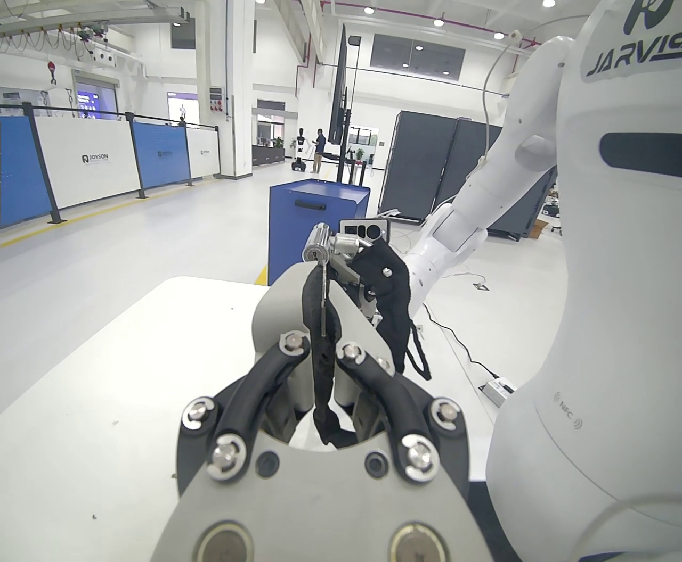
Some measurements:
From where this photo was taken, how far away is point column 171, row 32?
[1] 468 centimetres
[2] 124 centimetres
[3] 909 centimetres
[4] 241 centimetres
1
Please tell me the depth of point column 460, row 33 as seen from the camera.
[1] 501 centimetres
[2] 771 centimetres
1
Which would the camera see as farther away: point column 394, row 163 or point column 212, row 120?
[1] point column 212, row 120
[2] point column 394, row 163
1
